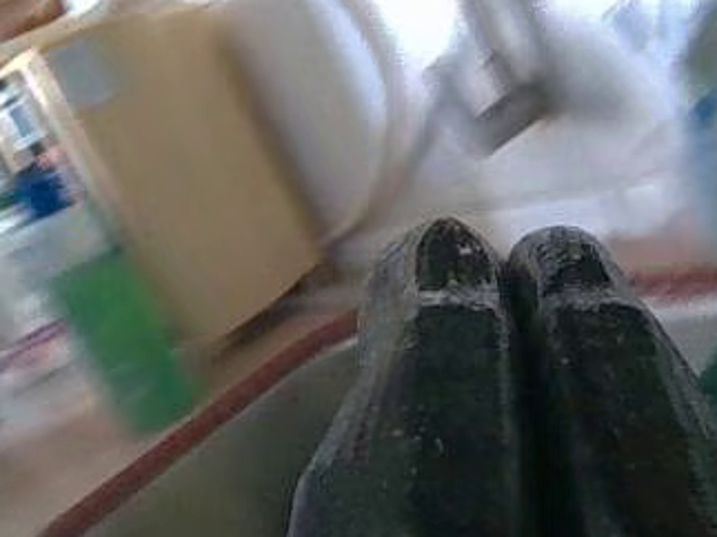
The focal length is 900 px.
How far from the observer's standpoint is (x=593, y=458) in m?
0.061

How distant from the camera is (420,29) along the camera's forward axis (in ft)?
2.086

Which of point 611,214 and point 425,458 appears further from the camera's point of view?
point 611,214

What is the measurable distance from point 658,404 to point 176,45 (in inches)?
28.62

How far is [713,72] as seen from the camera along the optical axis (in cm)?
42.8

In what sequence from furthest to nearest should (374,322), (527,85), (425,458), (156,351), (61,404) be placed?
(61,404) > (156,351) > (527,85) > (374,322) > (425,458)

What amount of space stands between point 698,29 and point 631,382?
0.391 metres

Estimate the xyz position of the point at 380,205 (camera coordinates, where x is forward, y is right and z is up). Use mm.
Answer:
(764, 20, 55)

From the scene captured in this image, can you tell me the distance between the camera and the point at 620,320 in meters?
0.072

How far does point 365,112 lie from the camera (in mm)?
723

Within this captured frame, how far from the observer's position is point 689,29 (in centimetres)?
40.9

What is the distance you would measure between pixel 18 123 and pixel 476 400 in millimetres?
733

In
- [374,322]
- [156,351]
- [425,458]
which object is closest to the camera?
[425,458]

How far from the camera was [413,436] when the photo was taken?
2.46 inches

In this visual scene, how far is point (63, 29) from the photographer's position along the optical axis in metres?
0.688

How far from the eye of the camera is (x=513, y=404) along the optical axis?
0.067 metres

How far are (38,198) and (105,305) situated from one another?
0.287 ft

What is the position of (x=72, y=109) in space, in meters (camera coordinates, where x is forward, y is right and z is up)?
(0.683, -0.213, 0.120)

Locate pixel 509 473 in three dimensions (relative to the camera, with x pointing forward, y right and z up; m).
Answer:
(0.061, 0.010, -0.014)

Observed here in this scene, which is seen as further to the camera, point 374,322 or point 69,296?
point 69,296

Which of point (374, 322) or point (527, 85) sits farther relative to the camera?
point (527, 85)

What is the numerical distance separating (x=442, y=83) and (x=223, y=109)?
0.701ft
